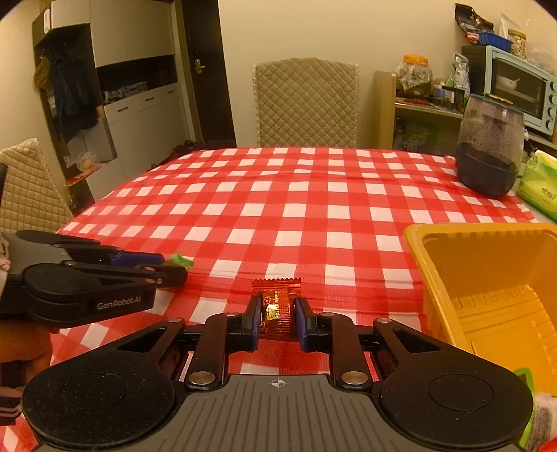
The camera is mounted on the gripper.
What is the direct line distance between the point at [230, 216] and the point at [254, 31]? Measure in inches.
45.6 in
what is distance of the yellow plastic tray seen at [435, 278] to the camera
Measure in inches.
5.4 in
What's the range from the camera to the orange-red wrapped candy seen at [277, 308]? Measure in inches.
5.1 in
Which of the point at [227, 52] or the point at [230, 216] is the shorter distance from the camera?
The point at [230, 216]
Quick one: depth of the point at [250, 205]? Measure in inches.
13.5 in
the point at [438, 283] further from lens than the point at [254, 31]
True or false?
False
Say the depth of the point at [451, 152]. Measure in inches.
41.9 in
